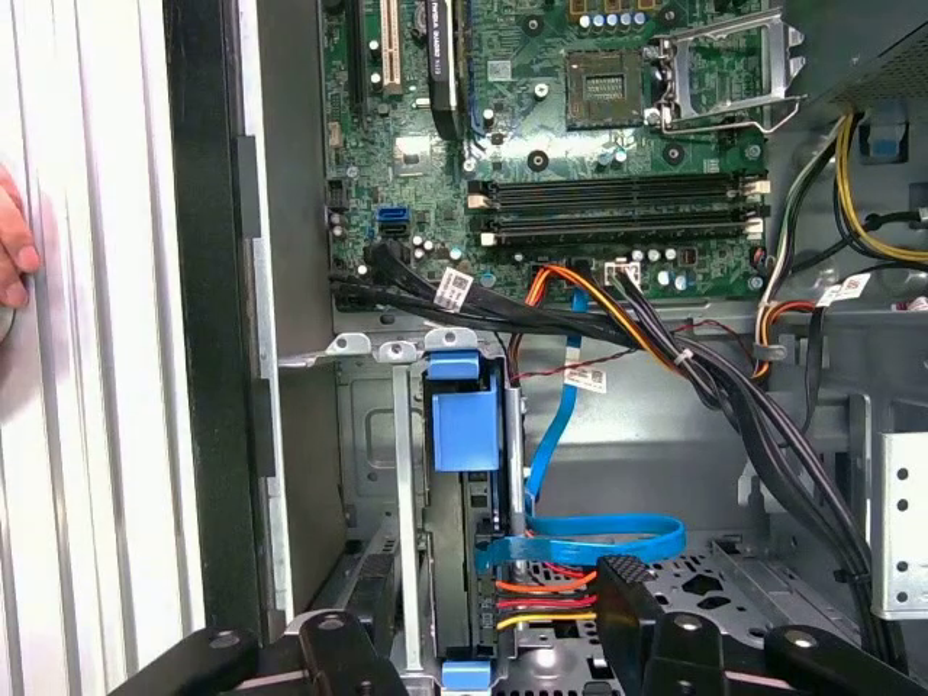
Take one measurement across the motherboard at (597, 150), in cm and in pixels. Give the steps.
Real size ≈ 24.4 cm
Opposite edges: (326, 150), (764, 150)
Apparent size = 764 − 326 = 438 px
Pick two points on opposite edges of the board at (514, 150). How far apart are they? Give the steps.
Real size ≈ 24.4 cm
Opposite edges: (326, 150), (764, 150)
Apparent size = 764 − 326 = 438 px
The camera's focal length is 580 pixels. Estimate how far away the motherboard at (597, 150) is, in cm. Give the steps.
Depth = focal length × real size / apparent size = 580 × 24.4 / 438 = 32.3 cm
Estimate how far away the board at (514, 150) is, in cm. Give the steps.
Depth = focal length × real size / apparent size = 580 × 24.4 / 438 = 32.3 cm
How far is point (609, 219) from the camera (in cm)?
31.4
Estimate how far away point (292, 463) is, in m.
0.25
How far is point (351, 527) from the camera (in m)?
0.35
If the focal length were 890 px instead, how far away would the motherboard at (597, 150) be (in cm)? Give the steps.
Depth = focal length × real size / apparent size = 890 × 24.4 / 438 = 49.6 cm
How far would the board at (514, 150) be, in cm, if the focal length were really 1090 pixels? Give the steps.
Depth = focal length × real size / apparent size = 1090 × 24.4 / 438 = 60.7 cm
